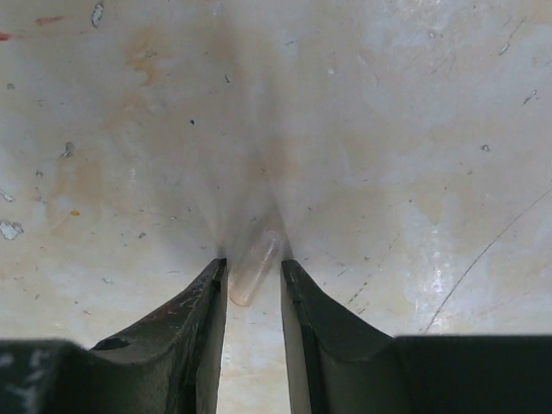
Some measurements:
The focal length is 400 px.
From where the picture was taken, the point at <403, 179> is about 5.1in away.
From where the picture was taken, the point at <399, 296> is about 6.2in away.
From where the picture was taken, the point at <121, 320> is about 6.5in away.
From where the picture was taken, the point at <536, 144> is about 4.9in away.
From where the picture was taken, the point at <283, 30> is about 4.2in away.
From where the picture was taken, the point at <49, 281> is about 6.1in away.
